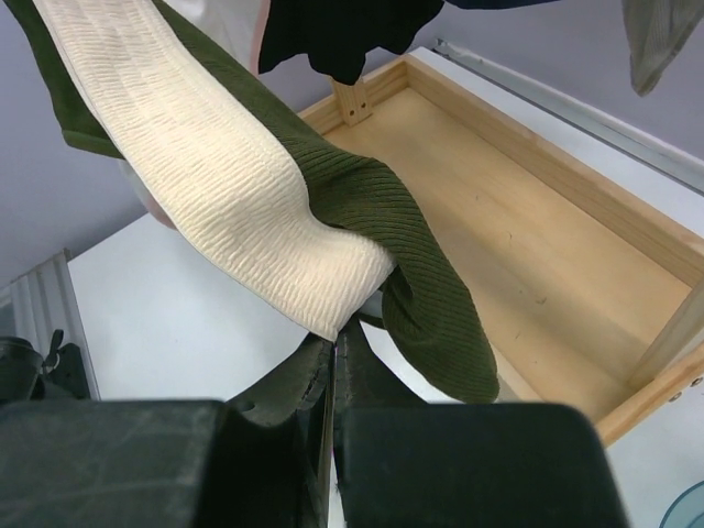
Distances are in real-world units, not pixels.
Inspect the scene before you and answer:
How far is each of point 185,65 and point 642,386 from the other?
0.419m

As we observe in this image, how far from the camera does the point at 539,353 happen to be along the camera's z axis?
0.428 metres

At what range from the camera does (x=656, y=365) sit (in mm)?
335

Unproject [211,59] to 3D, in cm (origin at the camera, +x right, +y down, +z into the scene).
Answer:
(-4.7, -6.8, 14.2)

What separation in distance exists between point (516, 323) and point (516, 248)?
9.7 cm

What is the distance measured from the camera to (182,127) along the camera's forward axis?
0.415 feet

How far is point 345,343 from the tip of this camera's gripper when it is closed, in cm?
3.8

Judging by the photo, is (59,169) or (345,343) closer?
(345,343)

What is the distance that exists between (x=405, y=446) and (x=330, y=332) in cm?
8.7

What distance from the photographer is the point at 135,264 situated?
630mm

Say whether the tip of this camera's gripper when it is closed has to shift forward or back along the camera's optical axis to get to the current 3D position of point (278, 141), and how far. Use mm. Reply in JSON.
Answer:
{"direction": "back", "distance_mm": 21}

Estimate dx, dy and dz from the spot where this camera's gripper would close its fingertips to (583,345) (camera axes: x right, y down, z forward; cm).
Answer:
(22.9, 5.8, 27.2)

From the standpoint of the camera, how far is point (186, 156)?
0.403 feet

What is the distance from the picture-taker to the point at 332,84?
628mm

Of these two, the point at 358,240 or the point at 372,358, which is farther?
the point at 358,240

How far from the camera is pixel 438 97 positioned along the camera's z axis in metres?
0.650

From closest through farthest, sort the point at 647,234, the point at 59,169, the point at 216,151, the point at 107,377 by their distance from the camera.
the point at 216,151 → the point at 647,234 → the point at 107,377 → the point at 59,169

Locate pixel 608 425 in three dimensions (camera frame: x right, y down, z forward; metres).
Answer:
(0.200, 0.124, 0.339)

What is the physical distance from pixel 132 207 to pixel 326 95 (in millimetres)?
374

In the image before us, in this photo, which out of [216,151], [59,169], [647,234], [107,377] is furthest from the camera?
[59,169]

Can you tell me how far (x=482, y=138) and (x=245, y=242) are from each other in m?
0.554

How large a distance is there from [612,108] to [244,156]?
0.625 metres

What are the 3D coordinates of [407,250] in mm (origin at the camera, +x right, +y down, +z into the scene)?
(16, -5, 133)

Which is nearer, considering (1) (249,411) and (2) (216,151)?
(1) (249,411)

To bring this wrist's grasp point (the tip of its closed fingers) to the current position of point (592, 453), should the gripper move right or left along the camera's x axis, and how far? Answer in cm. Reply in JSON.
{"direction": "right", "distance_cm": 2.3}

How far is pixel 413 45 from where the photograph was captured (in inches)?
30.79

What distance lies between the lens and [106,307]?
1.959ft
